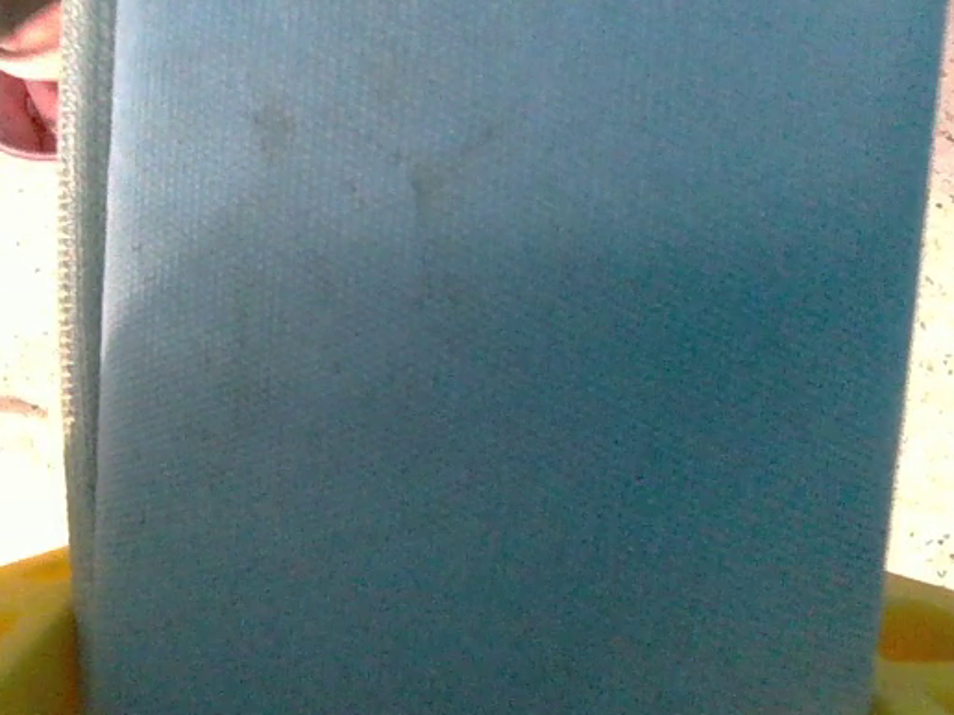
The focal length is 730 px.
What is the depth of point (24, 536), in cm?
32.3
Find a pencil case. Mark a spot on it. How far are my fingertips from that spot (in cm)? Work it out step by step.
Where the fingertips would meet: at (416, 568), depth ≈ 9.3 cm
Pencil case: at (496, 292), depth ≈ 5.6 cm
Ahead = object depth - fingertip depth = 5.6 - 9.3 = -3.7 cm
Right of the fingertips ≈ 0.6 cm
Down from the fingertips ≈ -3.5 cm
Straight-line distance = √(ahead² + right² + down²) = √((-3.7)² + 0.6² + (-3.5)²) = 5.1 cm
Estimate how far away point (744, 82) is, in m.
0.053
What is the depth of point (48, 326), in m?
0.313
